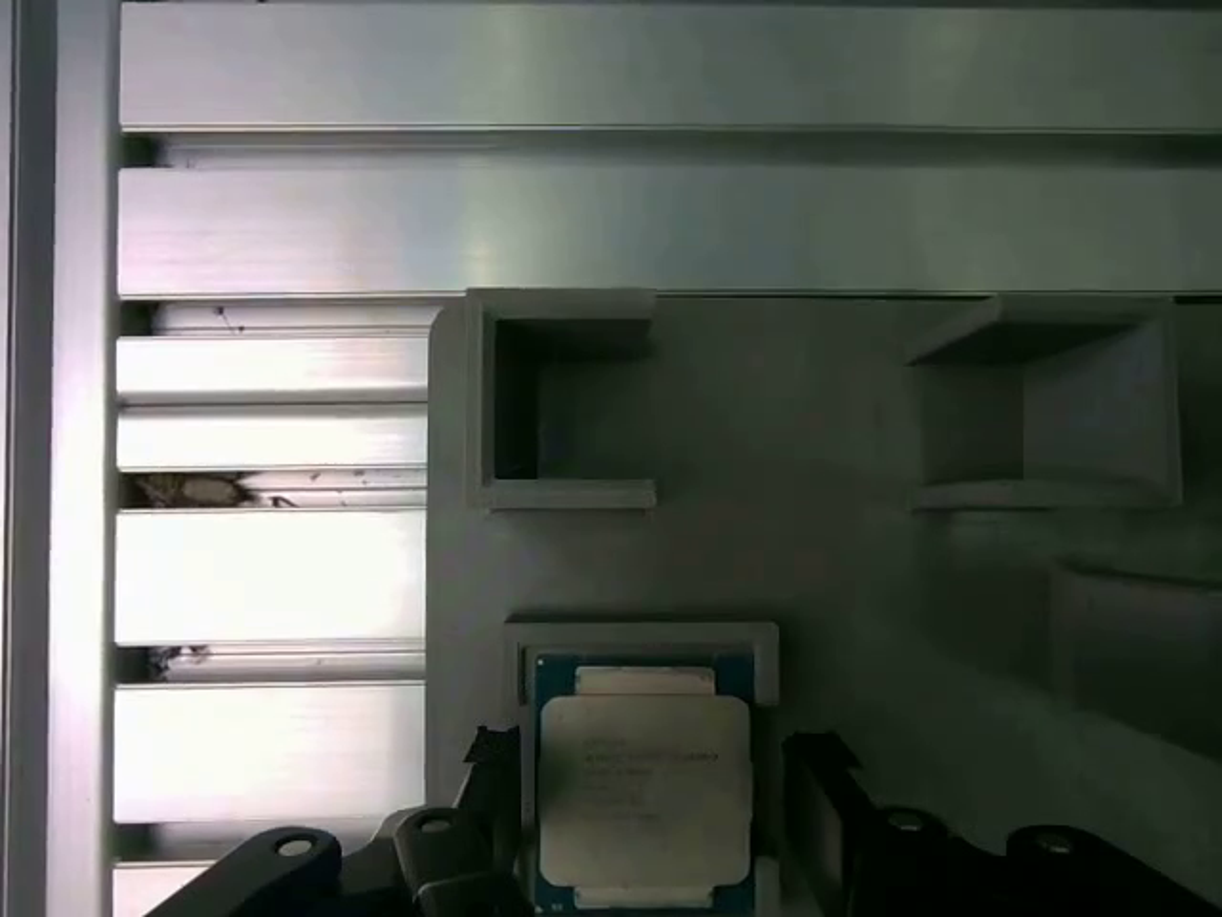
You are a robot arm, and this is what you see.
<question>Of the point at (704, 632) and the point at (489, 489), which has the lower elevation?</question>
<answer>The point at (704, 632).</answer>
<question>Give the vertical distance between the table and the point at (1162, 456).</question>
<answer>45 mm.</answer>
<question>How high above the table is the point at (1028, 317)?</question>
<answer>43 mm.</answer>
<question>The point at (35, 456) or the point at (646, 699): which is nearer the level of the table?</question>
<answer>The point at (35, 456).</answer>
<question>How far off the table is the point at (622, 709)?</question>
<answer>21 mm.</answer>
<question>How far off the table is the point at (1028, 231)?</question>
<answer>0 mm.</answer>
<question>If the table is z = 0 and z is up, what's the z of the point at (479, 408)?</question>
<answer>46 mm.</answer>
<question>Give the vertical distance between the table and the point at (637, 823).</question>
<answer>21 mm.</answer>
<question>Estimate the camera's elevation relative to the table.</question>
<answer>175 mm.</answer>
